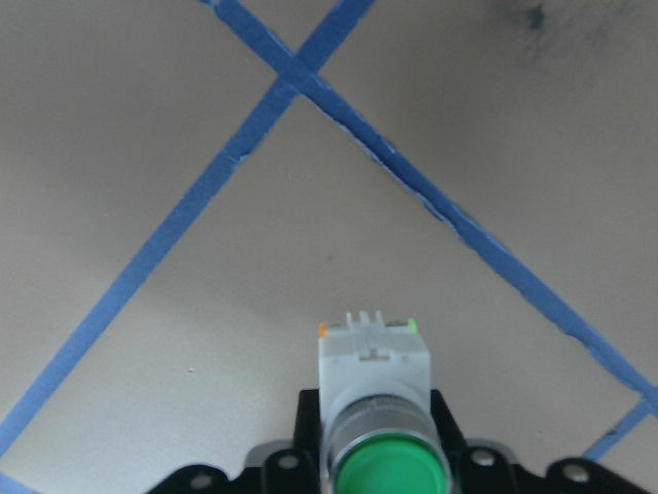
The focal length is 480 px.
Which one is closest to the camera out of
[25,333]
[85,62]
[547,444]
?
[85,62]

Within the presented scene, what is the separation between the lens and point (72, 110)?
0.608 ft

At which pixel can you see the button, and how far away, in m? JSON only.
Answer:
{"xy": [372, 412], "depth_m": 0.121}

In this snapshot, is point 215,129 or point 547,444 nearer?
point 215,129

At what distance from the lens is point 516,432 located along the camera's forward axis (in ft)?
0.789

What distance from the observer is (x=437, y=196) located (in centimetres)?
20.5

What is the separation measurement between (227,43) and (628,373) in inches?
9.47

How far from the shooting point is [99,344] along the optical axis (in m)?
0.213

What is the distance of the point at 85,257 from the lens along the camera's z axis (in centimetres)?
20.2

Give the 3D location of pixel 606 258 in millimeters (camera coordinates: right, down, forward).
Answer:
(125, 7, 218)

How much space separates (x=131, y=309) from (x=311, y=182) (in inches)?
3.82

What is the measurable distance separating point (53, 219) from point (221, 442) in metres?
0.127

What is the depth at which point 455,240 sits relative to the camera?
21.1 cm

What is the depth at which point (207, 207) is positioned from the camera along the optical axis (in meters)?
0.199

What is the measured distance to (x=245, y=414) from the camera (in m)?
0.227

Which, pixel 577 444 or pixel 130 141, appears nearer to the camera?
pixel 130 141

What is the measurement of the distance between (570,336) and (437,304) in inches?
2.69

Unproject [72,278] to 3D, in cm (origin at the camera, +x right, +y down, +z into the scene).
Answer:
(-11.3, 1.5, 20.4)
